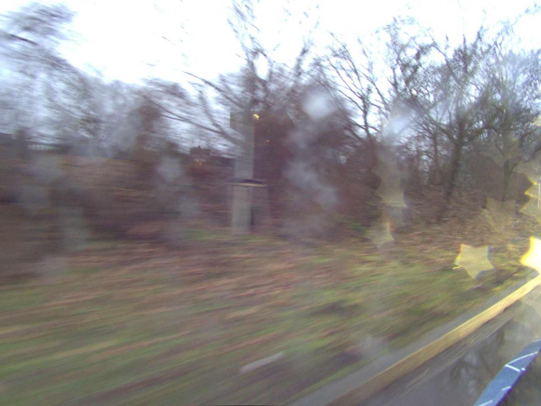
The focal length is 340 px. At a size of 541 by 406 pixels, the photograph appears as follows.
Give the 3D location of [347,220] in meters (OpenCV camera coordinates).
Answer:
(1.93, 0.42, 8.69)

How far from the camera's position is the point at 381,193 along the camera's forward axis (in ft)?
45.7

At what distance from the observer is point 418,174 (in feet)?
57.3

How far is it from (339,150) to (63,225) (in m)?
7.64

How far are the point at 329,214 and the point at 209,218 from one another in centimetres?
326

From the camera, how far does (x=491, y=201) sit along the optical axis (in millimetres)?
21527

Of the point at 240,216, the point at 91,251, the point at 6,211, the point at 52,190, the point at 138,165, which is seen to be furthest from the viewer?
the point at 138,165

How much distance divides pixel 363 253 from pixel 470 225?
8.09 metres

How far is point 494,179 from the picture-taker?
2598 centimetres

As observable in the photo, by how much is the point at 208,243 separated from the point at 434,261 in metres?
5.15

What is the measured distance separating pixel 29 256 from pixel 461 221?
15142mm

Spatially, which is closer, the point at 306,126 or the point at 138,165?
the point at 138,165

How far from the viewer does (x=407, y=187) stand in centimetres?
1674

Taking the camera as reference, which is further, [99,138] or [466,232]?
[466,232]

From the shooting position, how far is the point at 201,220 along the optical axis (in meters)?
6.73

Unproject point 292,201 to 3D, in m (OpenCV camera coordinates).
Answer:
(0.55, -0.03, 8.66)

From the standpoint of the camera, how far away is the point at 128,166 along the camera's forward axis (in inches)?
292

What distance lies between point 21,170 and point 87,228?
7.61 feet

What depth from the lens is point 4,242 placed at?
415cm

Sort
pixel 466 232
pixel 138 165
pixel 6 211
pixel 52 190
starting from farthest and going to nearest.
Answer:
pixel 466 232 > pixel 138 165 > pixel 52 190 > pixel 6 211

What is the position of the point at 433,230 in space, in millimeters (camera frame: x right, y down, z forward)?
(5306, 867, 11372)

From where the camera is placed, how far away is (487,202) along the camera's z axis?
2038 centimetres

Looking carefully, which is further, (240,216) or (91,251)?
(240,216)
